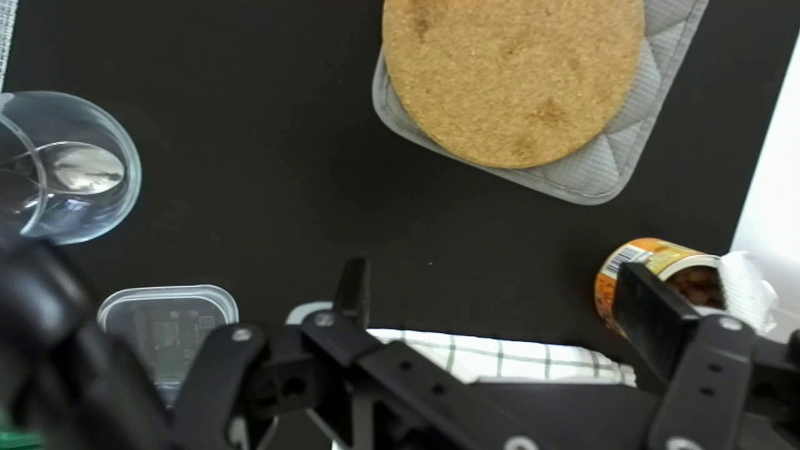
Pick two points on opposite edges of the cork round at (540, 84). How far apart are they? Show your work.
Actual size ~ 16.7 cm
Opposite edges: (392, 84), (631, 84)
Size in pixels = 631 - 392 = 239 px
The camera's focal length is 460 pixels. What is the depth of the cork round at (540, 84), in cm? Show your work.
Distance = focal length * actual size / size in pixels = 460 * 16.7 / 239 = 32.1 cm
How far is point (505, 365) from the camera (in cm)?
35.0
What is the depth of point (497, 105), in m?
0.314
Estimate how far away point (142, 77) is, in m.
0.306
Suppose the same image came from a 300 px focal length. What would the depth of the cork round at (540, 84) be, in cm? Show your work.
Distance = focal length * actual size / size in pixels = 300 * 16.7 / 239 = 21.0 cm
